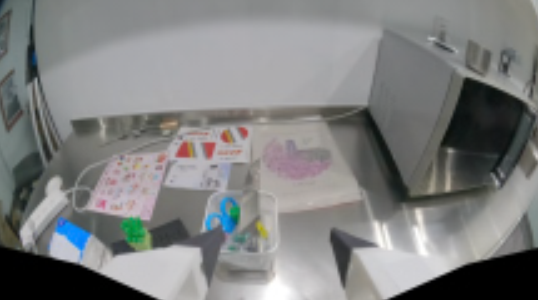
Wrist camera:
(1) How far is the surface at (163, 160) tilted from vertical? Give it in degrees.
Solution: Approx. 90°
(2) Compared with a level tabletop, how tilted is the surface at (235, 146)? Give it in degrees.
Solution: Approx. 1°
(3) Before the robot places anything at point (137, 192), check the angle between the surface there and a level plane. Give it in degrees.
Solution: Approx. 0°
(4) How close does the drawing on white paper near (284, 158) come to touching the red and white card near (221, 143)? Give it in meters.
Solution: Approx. 0.033m
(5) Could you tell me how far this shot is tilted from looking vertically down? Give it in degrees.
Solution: Approx. 50°
